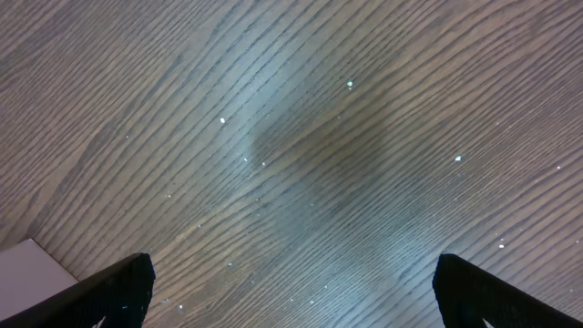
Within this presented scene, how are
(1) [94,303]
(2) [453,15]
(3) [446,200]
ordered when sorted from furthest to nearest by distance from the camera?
(3) [446,200]
(2) [453,15]
(1) [94,303]

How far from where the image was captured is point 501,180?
0.267 meters

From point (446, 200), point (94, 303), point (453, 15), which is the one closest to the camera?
point (94, 303)

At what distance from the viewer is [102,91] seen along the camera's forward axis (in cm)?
26.1

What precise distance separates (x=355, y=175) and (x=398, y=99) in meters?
0.076

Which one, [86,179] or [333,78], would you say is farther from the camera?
[86,179]

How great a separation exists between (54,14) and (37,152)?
0.407ft

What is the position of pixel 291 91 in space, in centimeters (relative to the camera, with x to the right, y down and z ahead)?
(0.3, -6.2, 25.7)

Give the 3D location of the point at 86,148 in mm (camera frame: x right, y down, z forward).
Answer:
(-186, -13, 270)

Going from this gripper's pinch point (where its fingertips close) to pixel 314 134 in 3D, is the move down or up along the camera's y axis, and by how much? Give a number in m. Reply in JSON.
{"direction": "up", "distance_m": 0.060}

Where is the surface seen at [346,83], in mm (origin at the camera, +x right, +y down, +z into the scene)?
(50, -68, 254)

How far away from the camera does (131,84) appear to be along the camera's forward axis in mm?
259

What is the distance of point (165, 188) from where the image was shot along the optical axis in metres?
0.276

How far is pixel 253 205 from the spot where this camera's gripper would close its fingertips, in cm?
18.5

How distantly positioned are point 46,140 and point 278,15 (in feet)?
0.783

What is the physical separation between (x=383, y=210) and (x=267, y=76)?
0.524 ft

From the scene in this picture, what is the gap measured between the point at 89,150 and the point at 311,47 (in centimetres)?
22.1

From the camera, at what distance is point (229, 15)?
0.809 feet

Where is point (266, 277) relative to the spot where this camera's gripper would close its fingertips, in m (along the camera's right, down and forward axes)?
(-0.022, 0.078, 0.195)

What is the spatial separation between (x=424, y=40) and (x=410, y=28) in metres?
0.015

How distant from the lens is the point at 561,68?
0.813 ft

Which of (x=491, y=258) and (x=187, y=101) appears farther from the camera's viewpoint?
(x=491, y=258)

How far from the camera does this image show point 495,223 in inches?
10.80

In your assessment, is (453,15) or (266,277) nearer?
(453,15)

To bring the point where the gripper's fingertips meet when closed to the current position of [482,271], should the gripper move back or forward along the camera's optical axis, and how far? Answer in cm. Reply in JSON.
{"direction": "back", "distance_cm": 1.8}

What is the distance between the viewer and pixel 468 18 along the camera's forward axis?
0.243 meters

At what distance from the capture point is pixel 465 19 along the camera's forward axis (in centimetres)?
24.3
